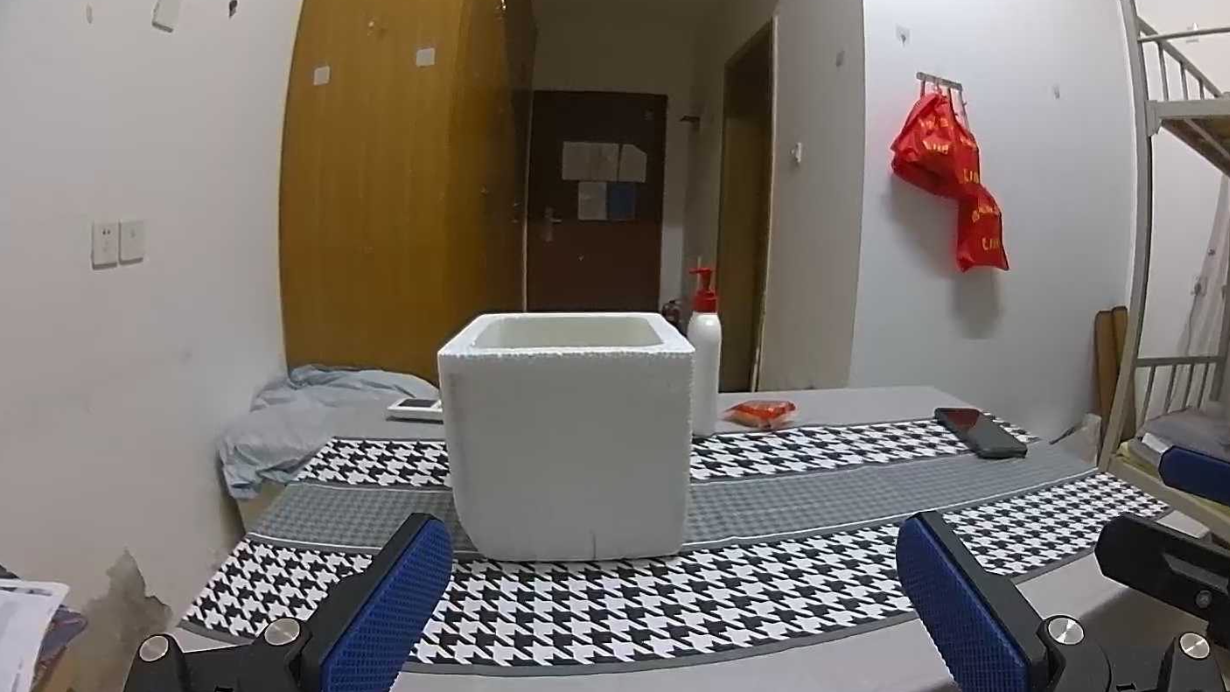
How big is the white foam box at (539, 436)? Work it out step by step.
Physical size ≈ 16.9 cm
Opposite edges: (446, 436), (690, 436)
Size in the image = 690 - 446 = 244 px
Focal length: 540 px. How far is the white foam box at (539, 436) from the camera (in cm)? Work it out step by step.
Depth = focal length · physical size / size in the image = 540 · 16.9 / 244 = 37.4 cm
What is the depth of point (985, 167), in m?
1.61
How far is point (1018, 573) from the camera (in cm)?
34.7
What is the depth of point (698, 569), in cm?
38.3
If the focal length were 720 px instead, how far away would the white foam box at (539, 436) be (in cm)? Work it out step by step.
Depth = focal length · physical size / size in the image = 720 · 16.9 / 244 = 49.9 cm
